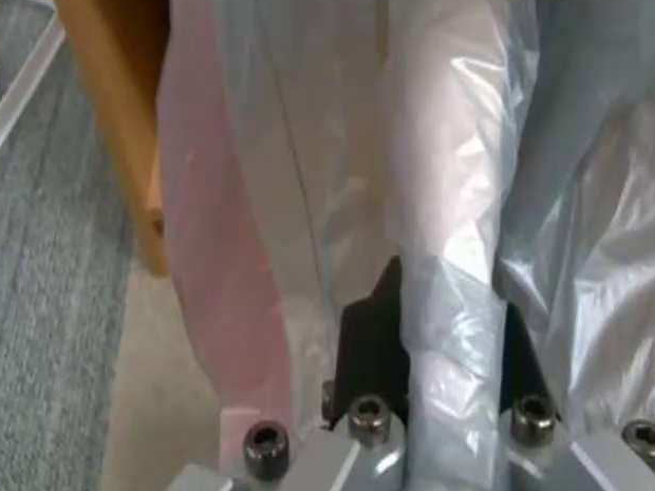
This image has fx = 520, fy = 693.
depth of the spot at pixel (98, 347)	18 in
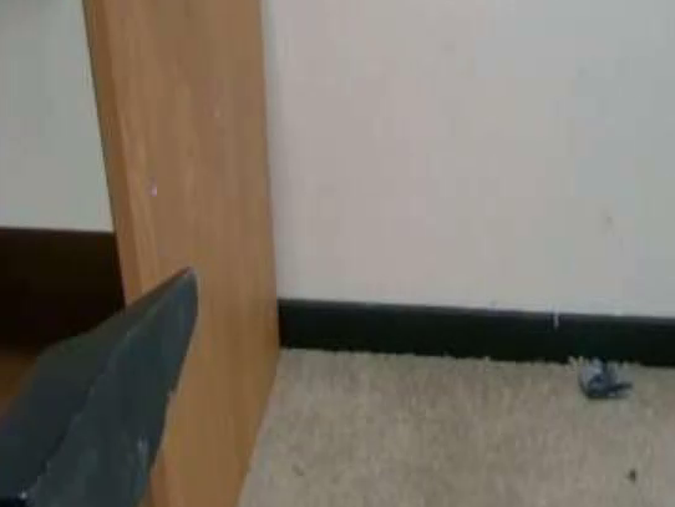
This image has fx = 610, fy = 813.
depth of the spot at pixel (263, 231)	27 in
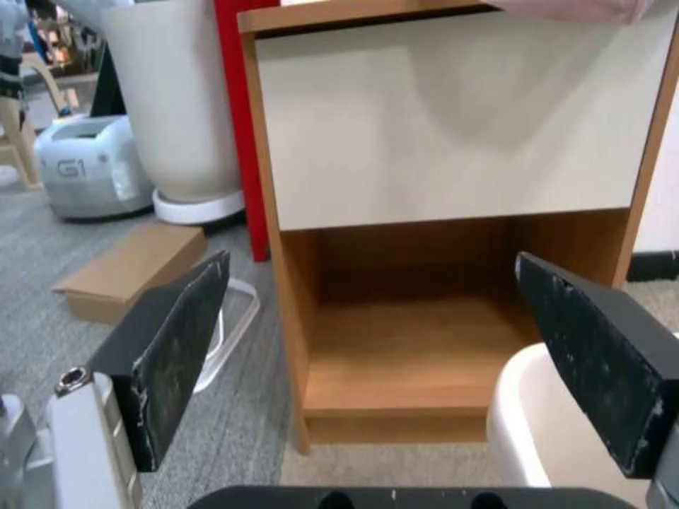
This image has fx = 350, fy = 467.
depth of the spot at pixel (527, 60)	12 in
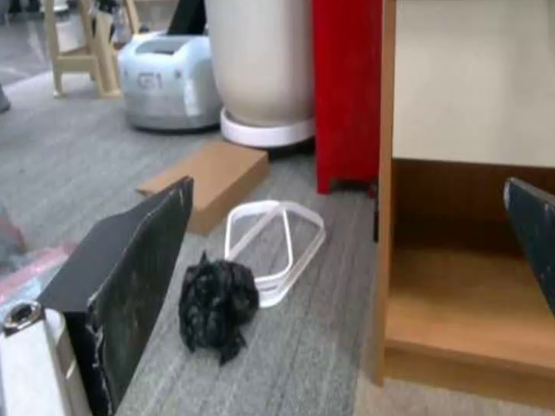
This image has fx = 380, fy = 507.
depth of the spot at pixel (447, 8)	14 in
